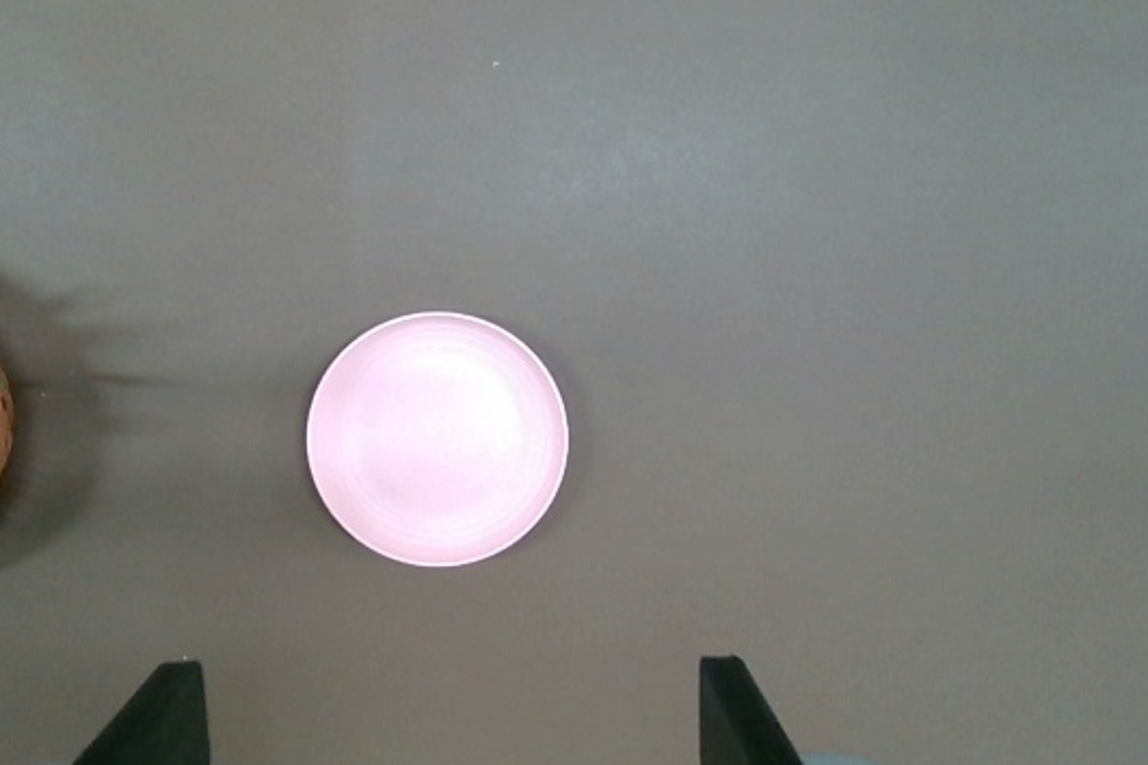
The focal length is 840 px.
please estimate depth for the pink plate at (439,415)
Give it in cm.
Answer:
64.9
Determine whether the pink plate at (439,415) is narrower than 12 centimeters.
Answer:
No
